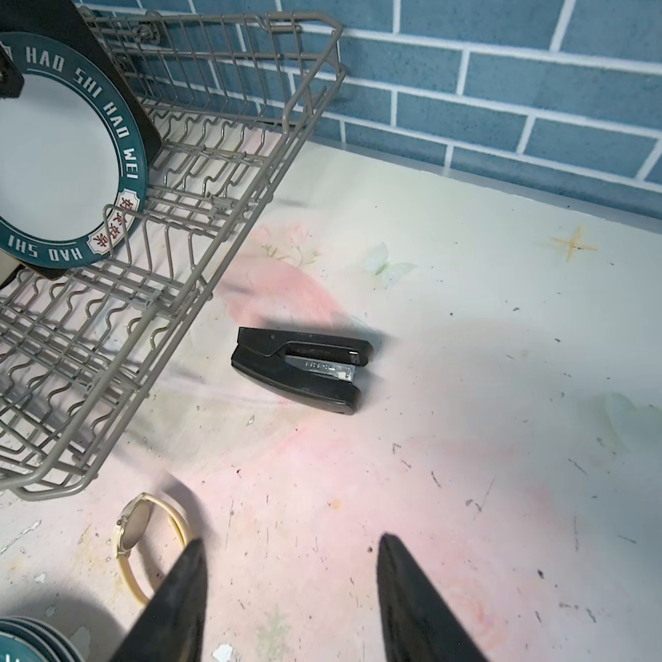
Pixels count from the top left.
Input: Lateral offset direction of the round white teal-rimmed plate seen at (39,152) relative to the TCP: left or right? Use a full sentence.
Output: To center on the round white teal-rimmed plate seen at (39,152), the arm must translate left.
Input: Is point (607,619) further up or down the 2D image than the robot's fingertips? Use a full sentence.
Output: Point (607,619) is further down in the 2D image.
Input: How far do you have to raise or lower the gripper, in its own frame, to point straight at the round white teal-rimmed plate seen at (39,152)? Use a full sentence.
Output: In the gripper's own frame, the vertical correction needed to align with the round white teal-rimmed plate seen at (39,152) is 7.1 cm up.
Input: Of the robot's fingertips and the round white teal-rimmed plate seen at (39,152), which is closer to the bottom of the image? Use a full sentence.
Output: The robot's fingertips are closer to the bottom edge than the round white teal-rimmed plate seen at (39,152).
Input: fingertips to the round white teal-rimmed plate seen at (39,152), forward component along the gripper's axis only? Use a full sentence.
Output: The round white teal-rimmed plate seen at (39,152) lies ahead of the gripper tips, along the gripper axis, by 30.5 cm.
